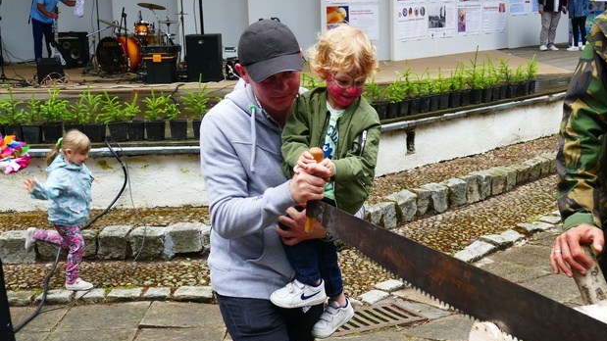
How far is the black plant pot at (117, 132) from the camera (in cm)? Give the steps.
Edges: (117, 122), (117, 142)
Real span ≈ 17.9 cm
Apparent span = 142 - 122 = 20 px
Focal length ≈ 910 px
Depth = focal length * real span / apparent span = 910 * 17.9 / 20 = 814.4 cm
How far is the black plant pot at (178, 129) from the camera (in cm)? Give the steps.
Edges: (178, 119), (178, 140)
Real span ≈ 18.9 cm
Apparent span = 140 - 119 = 21 px
Depth = focal length * real span / apparent span = 910 * 18.9 / 21 = 819.0 cm
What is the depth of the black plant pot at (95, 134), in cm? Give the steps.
Edges: (82, 130), (105, 130)
Real span ≈ 20.5 cm
Apparent span = 105 - 82 = 23 px
Depth = focal length * real span / apparent span = 910 * 20.5 / 23 = 811.1 cm
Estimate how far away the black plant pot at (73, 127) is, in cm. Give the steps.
Edges: (63, 128), (83, 127)
Real span ≈ 17.8 cm
Apparent span = sqrt((83 - 63)^2 + (128 - 127)^2) = 20 px
Depth = focal length * real span / apparent span = 910 * 17.8 / 20 = 809.9 cm
